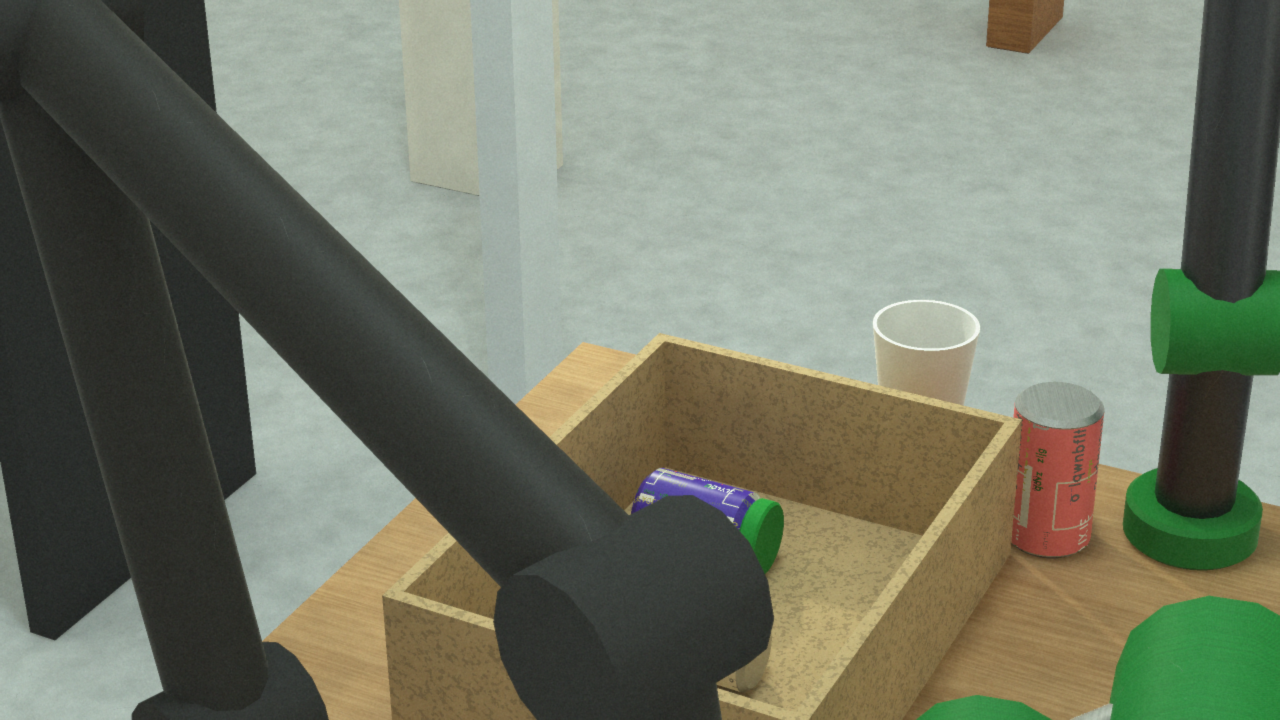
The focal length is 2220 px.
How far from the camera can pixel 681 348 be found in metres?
1.743

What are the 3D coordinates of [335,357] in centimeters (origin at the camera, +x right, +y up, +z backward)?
(-13.9, 0.1, -101.6)

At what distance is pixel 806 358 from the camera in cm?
376.6

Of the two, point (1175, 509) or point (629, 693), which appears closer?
point (629, 693)

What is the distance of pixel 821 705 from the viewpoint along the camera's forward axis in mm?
1351

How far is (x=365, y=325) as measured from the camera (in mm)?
1017

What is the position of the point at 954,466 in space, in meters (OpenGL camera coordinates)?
(0.237, -0.080, -1.673)

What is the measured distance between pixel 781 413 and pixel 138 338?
24.94 inches

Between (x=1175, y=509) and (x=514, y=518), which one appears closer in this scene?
(x=514, y=518)

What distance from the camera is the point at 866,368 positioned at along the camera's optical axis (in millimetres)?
3734

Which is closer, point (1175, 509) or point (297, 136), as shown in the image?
point (1175, 509)

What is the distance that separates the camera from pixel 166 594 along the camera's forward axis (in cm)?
127.1

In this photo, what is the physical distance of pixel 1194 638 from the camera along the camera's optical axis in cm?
111.9

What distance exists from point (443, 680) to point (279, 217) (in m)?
0.489

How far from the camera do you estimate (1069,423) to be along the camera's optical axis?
163.2 centimetres

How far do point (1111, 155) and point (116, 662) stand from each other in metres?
2.357

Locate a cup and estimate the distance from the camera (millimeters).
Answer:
[926, 348], 1838 millimeters

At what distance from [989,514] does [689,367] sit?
275 mm
